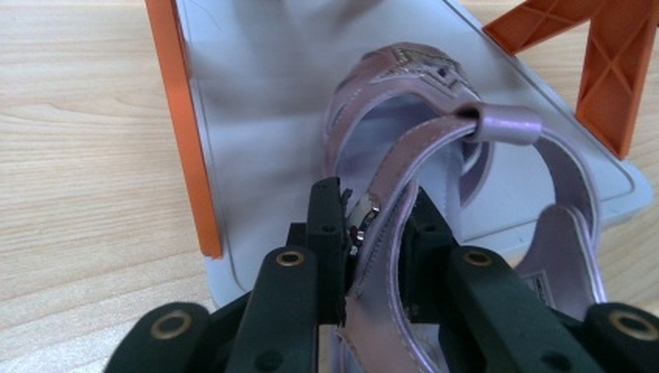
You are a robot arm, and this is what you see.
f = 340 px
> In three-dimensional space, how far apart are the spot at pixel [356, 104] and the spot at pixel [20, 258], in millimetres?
Approximately 140 millimetres.
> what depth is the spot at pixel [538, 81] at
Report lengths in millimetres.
Approximately 241 millimetres.
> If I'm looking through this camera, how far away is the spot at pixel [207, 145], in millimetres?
Approximately 158 millimetres.
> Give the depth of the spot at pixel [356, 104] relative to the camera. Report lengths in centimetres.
Approximately 13.0 centimetres.
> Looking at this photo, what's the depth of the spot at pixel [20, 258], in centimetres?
Approximately 12.6 centimetres.
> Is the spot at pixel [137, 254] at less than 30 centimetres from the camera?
Yes.
